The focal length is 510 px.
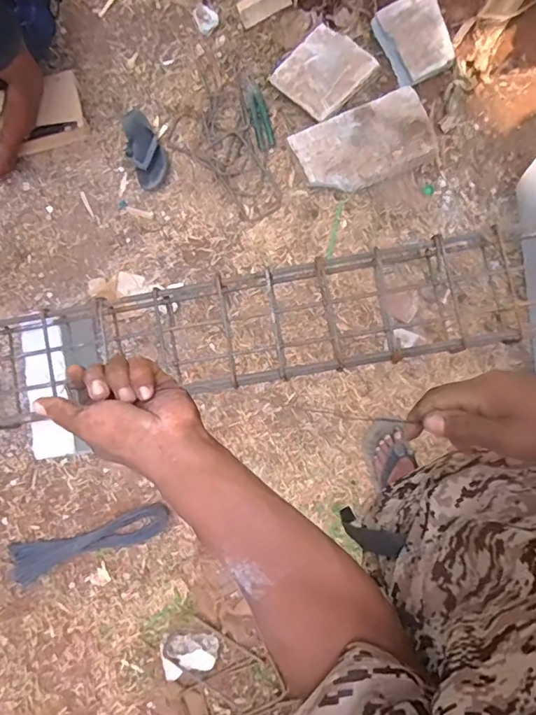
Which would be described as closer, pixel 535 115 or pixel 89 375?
pixel 89 375

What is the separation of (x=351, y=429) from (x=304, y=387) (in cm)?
16.3

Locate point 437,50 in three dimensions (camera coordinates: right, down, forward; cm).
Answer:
(44.7, -80.8, 135.6)

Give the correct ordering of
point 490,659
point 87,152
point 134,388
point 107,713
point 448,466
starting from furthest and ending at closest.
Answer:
point 87,152
point 107,713
point 448,466
point 134,388
point 490,659

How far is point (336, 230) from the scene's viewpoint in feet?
4.65

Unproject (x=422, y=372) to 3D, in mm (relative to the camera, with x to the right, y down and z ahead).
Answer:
(402, 39, 1341)

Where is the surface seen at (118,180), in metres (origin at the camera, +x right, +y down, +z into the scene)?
(-0.445, -0.526, 1.533)

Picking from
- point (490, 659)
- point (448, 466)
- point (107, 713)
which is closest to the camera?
point (490, 659)

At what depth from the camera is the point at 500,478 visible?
0.42 meters

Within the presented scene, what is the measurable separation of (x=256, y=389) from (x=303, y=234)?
454 mm

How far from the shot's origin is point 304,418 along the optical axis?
4.429 feet

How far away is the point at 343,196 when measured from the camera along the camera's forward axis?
4.661 ft

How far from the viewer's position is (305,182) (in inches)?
56.48

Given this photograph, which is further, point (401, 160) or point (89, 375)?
point (401, 160)

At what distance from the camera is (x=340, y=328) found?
4.544 feet

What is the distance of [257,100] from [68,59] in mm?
639

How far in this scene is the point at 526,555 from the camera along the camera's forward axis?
298 millimetres

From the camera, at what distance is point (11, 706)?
127.9cm

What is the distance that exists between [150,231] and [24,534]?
900 mm

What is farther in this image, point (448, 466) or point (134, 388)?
point (448, 466)

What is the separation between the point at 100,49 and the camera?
160.4 centimetres

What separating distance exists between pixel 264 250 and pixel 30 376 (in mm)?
692

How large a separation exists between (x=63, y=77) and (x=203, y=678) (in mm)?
1723
